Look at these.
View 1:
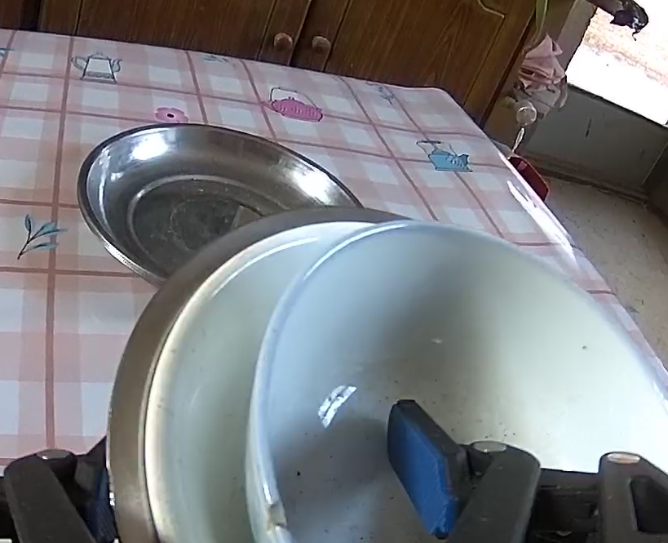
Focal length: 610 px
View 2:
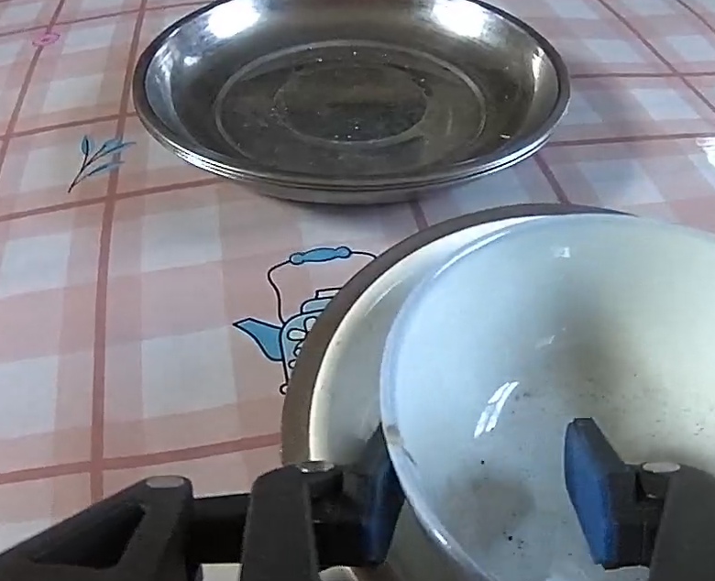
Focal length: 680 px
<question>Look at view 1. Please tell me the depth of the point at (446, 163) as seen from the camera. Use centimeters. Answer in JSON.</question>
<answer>{"value_cm": 65.4}</answer>
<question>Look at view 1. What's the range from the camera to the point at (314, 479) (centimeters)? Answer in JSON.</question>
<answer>{"value_cm": 13.6}</answer>
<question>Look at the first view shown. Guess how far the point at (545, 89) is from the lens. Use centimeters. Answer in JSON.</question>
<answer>{"value_cm": 118.2}</answer>
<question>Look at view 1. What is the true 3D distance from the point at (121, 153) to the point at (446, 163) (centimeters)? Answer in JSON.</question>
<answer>{"value_cm": 36.3}</answer>
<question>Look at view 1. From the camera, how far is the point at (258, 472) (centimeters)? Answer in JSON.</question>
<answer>{"value_cm": 9.1}</answer>
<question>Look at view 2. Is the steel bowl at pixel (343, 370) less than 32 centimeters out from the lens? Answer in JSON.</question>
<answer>{"value": true}</answer>
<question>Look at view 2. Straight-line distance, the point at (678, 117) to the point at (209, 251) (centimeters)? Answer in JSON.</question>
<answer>{"value_cm": 26.3}</answer>
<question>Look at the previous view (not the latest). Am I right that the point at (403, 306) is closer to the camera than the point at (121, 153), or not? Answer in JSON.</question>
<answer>{"value": true}</answer>
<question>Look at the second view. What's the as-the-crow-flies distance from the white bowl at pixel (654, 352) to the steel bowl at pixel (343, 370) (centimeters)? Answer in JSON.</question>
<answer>{"value_cm": 8.2}</answer>
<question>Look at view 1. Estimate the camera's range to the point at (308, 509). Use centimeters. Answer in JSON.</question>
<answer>{"value_cm": 13.2}</answer>
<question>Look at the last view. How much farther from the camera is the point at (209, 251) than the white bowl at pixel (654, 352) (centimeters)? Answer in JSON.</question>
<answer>{"value_cm": 10.6}</answer>
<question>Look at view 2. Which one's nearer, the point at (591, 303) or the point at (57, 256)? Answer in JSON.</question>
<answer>{"value": "point at (591, 303)"}</answer>
